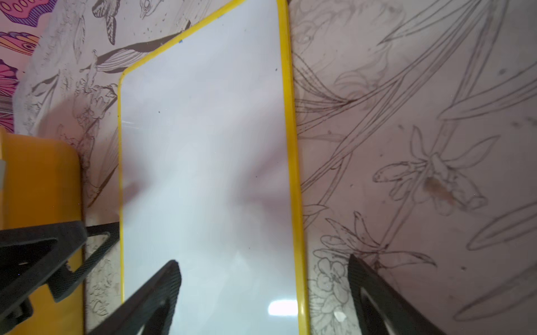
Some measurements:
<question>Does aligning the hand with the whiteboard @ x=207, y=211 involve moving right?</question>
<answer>No</answer>
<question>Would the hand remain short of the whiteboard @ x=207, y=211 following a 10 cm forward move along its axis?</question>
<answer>No</answer>
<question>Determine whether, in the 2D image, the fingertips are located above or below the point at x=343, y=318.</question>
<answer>Above</answer>
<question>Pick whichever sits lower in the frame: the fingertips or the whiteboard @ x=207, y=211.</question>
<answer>The fingertips</answer>
